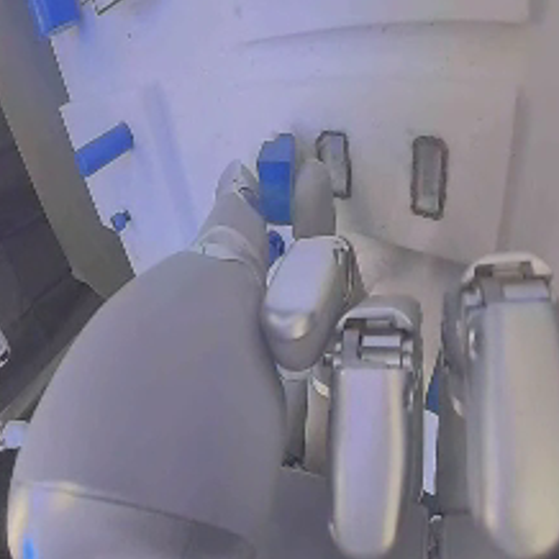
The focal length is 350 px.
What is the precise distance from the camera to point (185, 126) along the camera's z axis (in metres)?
0.187

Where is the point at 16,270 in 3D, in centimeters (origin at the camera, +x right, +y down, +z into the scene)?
(-86.5, -1.8, 95.3)

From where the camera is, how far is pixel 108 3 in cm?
14.3

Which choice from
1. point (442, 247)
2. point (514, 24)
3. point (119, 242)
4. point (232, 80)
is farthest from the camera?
point (119, 242)

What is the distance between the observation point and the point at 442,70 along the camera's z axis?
9.6 centimetres

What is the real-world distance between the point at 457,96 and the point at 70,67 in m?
0.288

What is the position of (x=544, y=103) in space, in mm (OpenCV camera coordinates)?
(78, -40, 82)

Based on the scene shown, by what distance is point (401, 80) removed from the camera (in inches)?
4.03

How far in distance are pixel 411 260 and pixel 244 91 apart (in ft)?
0.306

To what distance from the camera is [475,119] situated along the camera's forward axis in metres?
0.092

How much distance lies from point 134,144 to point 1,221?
1.005 metres

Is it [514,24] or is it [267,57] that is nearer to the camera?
[514,24]

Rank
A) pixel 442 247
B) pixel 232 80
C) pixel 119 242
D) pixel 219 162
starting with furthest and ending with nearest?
pixel 119 242 → pixel 219 162 → pixel 232 80 → pixel 442 247

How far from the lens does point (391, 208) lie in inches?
5.02

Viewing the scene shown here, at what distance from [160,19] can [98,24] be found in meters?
0.071

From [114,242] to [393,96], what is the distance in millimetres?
360

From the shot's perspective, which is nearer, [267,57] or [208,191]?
[267,57]

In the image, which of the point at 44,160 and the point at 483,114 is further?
the point at 44,160

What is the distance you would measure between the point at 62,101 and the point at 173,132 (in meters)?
0.195

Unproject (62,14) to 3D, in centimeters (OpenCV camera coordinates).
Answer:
(-14.2, -14.3, 17.9)

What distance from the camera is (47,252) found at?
1.053m

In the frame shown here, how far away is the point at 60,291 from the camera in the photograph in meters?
1.142

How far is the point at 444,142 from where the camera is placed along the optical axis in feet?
0.334
